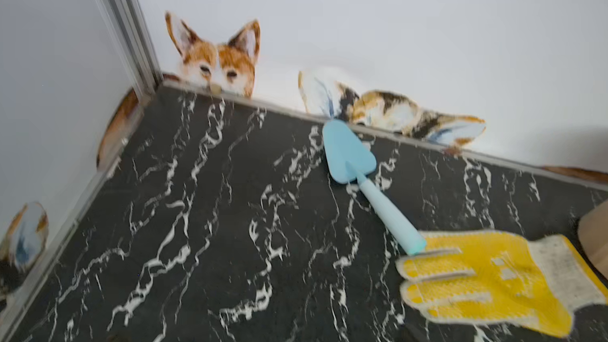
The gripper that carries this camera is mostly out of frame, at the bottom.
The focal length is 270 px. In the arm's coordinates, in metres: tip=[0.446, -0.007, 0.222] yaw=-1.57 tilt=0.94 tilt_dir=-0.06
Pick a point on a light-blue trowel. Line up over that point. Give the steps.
Light-blue trowel: at (351, 160)
Where the gripper would land: (249, 336)
Offset right in the picture ≈ 0.137 m
Offset up in the picture ≈ 0.203 m
Picture right, in the arm's axes = (cos(yaw), sin(yaw)) = (cos(-1.57), sin(-1.57)) = (0.001, -1.000)
Picture up, in the arm's axes = (-sin(yaw), cos(yaw)) = (1.000, 0.001)
Move = offset right · picture right + offset up · picture up = 0.137 · (0.001, -1.000) + 0.203 · (1.000, 0.001) = (0.203, -0.137) m
Target = tip + move = (0.446, -0.007) + (0.203, -0.137) = (0.649, -0.144) m
Distance to move = √(0.203² + (-0.137)²) = 0.245 m
Lined up before moving (within 0.02 m)? 0.245 ≥ 0.02, so no
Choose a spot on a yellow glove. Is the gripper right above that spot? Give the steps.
Yellow glove: at (482, 277)
Where the gripper would land: (249, 336)
Offset right in the picture ≈ 0.260 m
Offset up in the picture ≈ 0.054 m
Picture right, in the arm's axes = (cos(yaw), sin(yaw)) = (cos(-1.57), sin(-1.57)) = (0.001, -1.000)
Picture up, in the arm's axes = (-sin(yaw), cos(yaw)) = (1.000, 0.001)
Move = offset right · picture right + offset up · picture up = 0.260 · (0.001, -1.000) + 0.054 · (1.000, 0.001) = (0.054, -0.260) m
Target = tip + move = (0.446, -0.007) + (0.054, -0.260) = (0.500, -0.267) m
Distance to move = √(0.054² + (-0.260)²) = 0.266 m
Lined up (within 0.02 m)? 0.266 ≥ 0.02, so no
